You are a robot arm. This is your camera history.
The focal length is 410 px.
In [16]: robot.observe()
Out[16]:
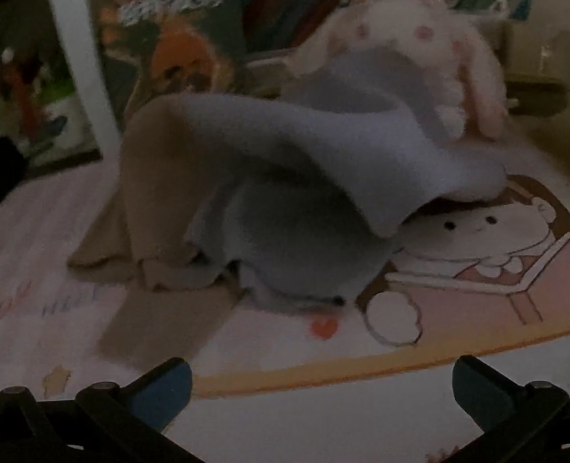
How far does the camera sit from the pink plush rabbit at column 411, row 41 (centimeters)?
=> The pink plush rabbit at column 411, row 41 sits about 35.1 centimeters away.
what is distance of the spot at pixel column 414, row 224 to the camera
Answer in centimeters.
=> The spot at pixel column 414, row 224 sits about 30.9 centimeters away.
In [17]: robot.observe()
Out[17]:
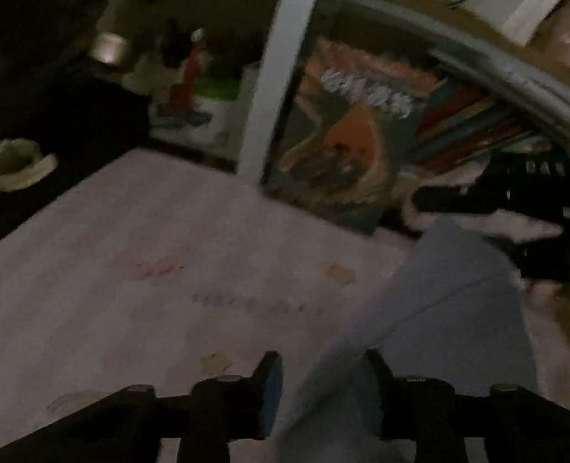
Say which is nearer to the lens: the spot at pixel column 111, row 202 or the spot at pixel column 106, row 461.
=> The spot at pixel column 106, row 461 is closer to the camera.
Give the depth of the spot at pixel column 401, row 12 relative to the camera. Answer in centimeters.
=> That's 55.5 centimeters.
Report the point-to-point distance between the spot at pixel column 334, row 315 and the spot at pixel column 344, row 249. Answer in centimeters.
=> About 12.9 centimeters apart.
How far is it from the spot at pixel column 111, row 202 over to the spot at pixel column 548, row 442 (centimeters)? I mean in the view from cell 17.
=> Around 49.0 centimeters.
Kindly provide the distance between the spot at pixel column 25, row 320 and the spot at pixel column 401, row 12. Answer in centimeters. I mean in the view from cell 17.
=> It comes to 62.3 centimeters.
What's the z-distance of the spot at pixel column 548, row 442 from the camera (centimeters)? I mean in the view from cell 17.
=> Around 5.8 centimeters.
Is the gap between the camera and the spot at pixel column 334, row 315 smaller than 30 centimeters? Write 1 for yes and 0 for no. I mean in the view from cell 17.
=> 0
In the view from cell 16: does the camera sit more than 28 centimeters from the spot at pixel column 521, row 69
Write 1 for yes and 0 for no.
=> 1
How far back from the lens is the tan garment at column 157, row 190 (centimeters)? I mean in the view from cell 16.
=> I'd say 33.7 centimeters.
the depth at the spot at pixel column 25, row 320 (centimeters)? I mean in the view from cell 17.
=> Around 28.8 centimeters.
